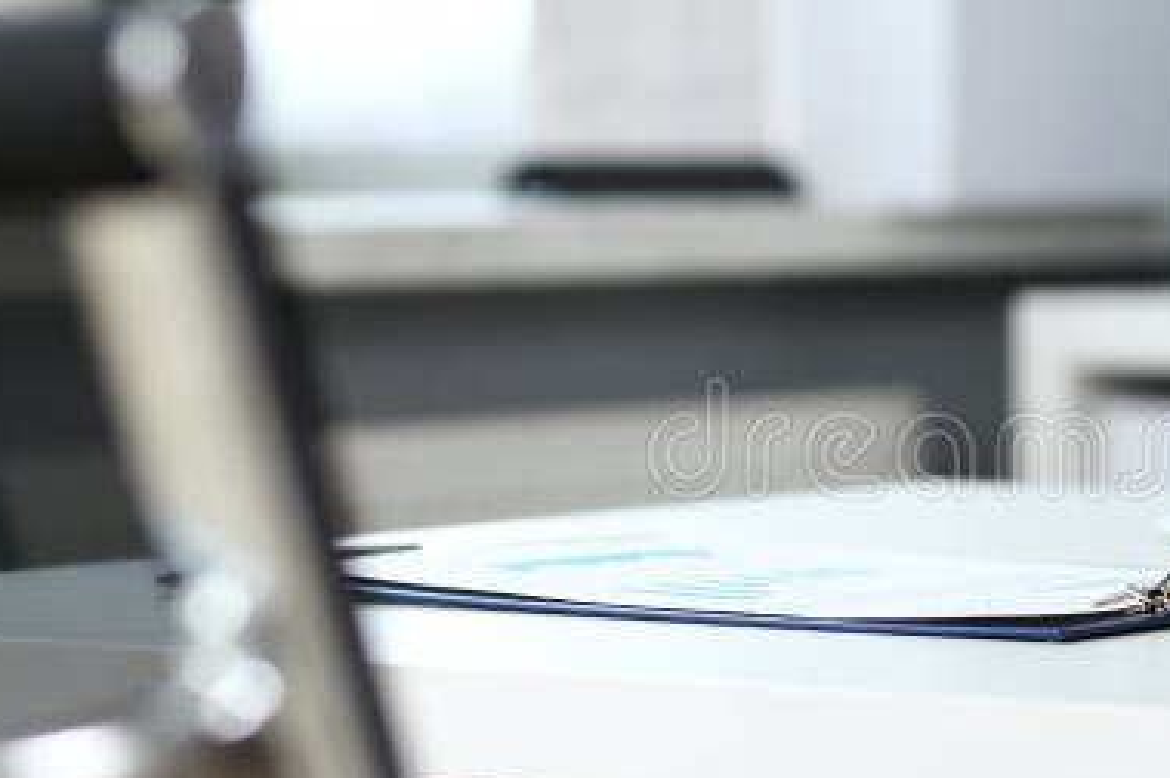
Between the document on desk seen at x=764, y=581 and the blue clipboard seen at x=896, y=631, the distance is 11 centimeters.
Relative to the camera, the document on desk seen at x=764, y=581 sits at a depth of 147 centimeters.
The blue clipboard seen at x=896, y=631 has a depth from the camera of 137 centimeters.
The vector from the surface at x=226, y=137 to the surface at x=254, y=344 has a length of 4 centimeters.
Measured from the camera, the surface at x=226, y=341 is 90 centimeters away.
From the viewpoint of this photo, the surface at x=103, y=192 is 89 centimeters away.
